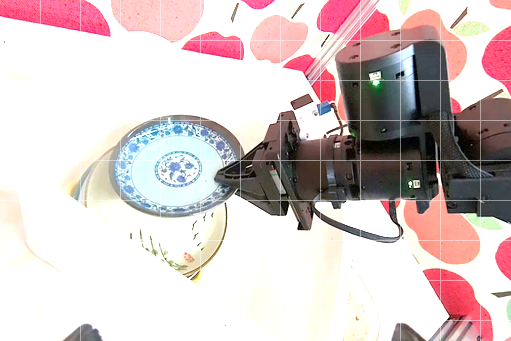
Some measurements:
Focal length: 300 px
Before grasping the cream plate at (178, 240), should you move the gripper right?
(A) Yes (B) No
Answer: (B) No
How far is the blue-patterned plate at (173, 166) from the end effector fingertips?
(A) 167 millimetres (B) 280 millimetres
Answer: (B) 280 millimetres
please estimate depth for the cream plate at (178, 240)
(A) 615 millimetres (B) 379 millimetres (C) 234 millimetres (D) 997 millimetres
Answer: (B) 379 millimetres
